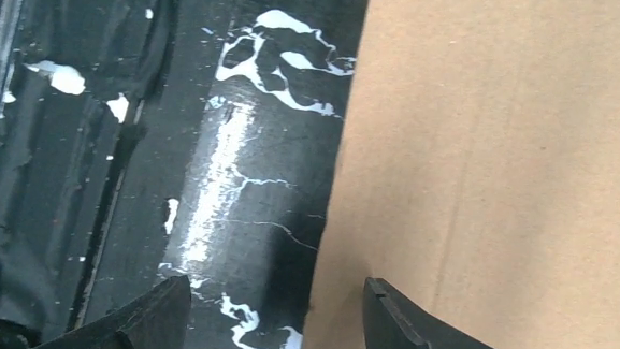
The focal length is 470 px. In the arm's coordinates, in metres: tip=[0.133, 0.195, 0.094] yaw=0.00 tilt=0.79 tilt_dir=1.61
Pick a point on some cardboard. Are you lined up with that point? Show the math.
Cardboard: at (548, 80)
Spot straight below the gripper: (285, 254)
Error right in the picture ≈ 0.116 m
Error up in the picture ≈ 0.080 m
Picture right, in the arm's axes = (cos(yaw), sin(yaw)) = (cos(0.00), sin(0.00)) = (1.000, 0.000)
Picture up, in the arm's axes = (-sin(yaw), cos(yaw)) = (0.000, 1.000)
Move = error right × picture right + error up × picture up = 0.116 × (1.000, 0.000) + 0.080 × (0.000, 1.000) = (0.116, 0.080) m
New position = tip + move = (0.133, 0.195) + (0.116, 0.080) = (0.249, 0.275) m
Distance to move = √(0.116² + 0.080²) = 0.141 m
Lined up (within 0.02 m)? 0.141 ≥ 0.02, so no
